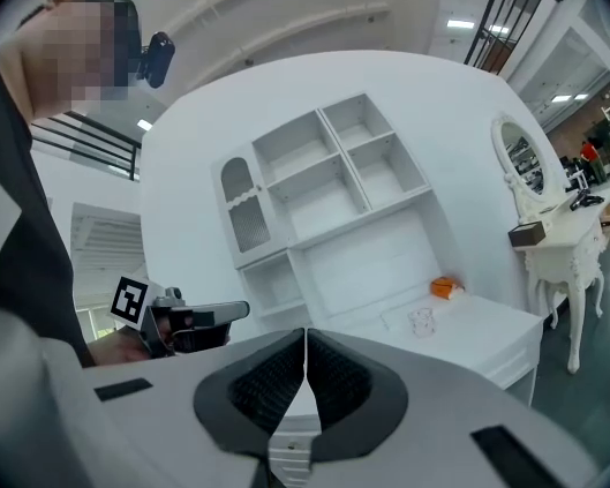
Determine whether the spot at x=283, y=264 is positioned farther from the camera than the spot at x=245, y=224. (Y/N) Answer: Y
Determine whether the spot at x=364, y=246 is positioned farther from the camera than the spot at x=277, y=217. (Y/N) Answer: Y
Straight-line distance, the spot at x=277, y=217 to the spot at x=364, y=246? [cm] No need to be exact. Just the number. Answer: 50
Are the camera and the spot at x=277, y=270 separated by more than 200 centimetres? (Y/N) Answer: N
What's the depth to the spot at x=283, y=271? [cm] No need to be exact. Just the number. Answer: 105
